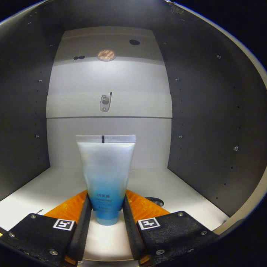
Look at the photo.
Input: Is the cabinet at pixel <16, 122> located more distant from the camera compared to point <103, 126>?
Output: No.
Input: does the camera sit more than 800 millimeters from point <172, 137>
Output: No.
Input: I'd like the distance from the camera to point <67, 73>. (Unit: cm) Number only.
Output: 27.3
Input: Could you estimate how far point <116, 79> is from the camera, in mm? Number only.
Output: 298
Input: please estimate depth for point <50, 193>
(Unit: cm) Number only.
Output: 15.1
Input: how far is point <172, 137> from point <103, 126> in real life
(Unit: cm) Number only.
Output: 18.8
